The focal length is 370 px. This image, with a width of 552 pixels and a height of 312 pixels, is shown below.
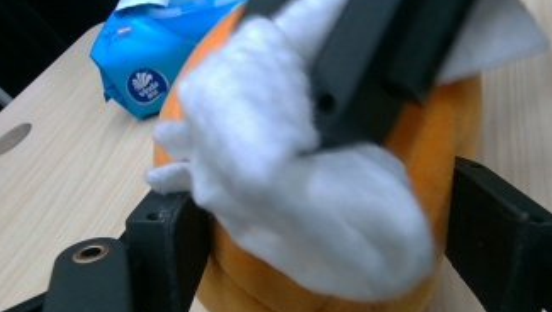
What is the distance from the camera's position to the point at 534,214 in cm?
7.6

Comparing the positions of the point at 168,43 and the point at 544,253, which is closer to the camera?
the point at 544,253

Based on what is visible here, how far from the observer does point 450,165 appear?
9.5 centimetres

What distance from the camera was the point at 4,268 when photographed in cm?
26.4

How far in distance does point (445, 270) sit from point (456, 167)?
76 millimetres

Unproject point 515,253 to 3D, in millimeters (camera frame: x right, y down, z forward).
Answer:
(51, 21, 76)

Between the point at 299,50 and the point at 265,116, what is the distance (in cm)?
1.1

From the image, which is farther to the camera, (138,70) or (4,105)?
(4,105)

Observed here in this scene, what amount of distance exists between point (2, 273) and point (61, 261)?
0.25 metres

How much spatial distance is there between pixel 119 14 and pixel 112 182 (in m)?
0.14

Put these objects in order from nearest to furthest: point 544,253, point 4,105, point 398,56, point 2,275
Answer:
1. point 398,56
2. point 544,253
3. point 2,275
4. point 4,105

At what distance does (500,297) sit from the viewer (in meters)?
0.08

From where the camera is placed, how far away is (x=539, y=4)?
24.7cm

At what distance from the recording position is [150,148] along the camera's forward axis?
0.30 metres

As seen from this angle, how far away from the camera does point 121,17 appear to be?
0.30m

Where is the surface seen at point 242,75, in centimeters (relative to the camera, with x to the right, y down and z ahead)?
(-0.4, -0.9, 4.2)

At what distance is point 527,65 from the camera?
0.705 feet

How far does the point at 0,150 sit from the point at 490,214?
0.46 meters

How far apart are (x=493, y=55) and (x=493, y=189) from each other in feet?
0.12

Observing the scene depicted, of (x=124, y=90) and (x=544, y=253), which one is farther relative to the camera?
(x=124, y=90)

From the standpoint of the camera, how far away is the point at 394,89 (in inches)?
1.92

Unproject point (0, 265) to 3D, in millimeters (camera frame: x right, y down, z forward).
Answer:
(-195, 78, 269)

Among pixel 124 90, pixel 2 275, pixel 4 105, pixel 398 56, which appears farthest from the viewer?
pixel 4 105
